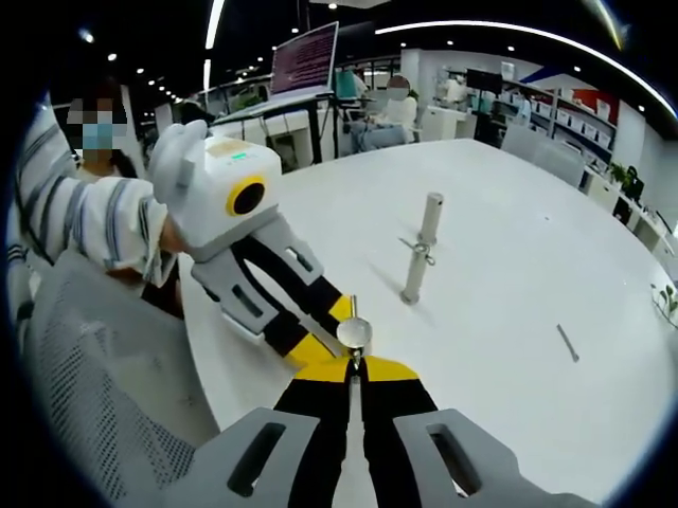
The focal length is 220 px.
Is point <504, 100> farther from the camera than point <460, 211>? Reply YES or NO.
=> YES
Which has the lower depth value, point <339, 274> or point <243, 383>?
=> point <243, 383>
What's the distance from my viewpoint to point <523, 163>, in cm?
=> 65.4
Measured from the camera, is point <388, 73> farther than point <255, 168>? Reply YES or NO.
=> YES
